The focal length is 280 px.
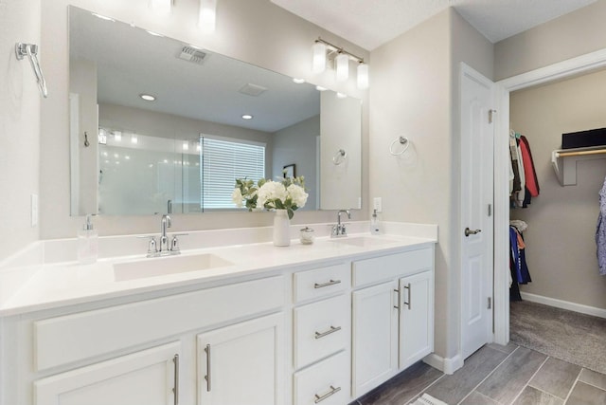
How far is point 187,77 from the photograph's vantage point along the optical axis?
1564 millimetres

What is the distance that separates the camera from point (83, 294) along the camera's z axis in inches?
31.5

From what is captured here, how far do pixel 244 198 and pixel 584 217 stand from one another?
10.8ft

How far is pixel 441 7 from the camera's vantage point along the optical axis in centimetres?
187

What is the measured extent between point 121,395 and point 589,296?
3844 millimetres

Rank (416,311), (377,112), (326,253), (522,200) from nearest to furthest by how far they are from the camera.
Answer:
(326,253), (416,311), (377,112), (522,200)

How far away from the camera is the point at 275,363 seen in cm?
117

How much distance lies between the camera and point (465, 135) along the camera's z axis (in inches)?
78.9

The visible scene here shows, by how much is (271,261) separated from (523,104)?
352 cm

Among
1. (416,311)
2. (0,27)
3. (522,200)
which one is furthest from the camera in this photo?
(522,200)

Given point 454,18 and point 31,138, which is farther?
point 454,18

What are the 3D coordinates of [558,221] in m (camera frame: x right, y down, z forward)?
(2.66, 0.20, 2.95)

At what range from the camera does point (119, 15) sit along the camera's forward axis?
1347 millimetres

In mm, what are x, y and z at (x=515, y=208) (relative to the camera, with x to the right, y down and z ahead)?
(2439, 65, 3250)

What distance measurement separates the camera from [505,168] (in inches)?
88.1

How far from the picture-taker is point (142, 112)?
1.44 m

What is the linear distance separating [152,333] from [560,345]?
2844mm

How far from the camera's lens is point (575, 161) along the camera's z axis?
2.82 m

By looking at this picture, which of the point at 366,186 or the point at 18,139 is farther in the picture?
the point at 366,186

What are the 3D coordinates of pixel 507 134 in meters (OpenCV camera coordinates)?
(1.62, -0.54, 2.25)

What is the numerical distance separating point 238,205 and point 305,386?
3.31 feet

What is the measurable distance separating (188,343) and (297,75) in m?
1.72
